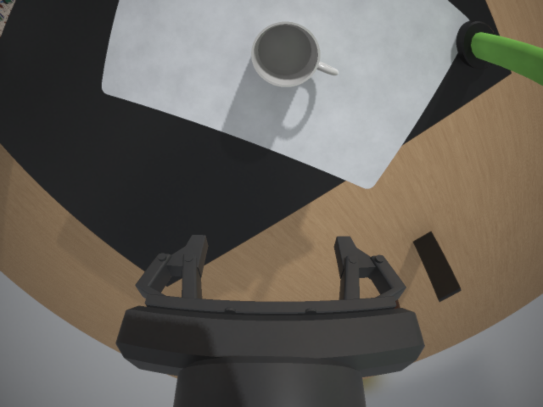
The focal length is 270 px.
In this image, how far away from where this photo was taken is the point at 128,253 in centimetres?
66.7

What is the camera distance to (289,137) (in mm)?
461

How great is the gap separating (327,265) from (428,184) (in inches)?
34.96

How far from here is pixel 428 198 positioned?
1.477 meters

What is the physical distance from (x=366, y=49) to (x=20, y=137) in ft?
2.578

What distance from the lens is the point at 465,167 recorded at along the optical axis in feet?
4.358

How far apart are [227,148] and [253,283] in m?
1.678

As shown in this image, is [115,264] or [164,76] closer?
[164,76]

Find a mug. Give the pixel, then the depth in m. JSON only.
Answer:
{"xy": [288, 54], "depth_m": 0.370}

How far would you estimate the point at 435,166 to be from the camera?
52.79 inches

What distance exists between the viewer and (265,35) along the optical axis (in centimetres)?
35.2

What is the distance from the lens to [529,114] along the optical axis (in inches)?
41.68

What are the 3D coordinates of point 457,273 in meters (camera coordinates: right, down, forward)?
(1.656, 0.622, 1.940)

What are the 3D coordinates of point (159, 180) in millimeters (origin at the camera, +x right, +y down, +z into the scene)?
(-231, -48, 522)

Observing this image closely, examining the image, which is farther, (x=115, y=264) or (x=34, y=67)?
(x=115, y=264)

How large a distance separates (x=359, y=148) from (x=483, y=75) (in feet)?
0.983

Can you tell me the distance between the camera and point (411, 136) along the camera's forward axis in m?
0.447

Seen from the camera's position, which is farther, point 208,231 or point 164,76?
point 208,231
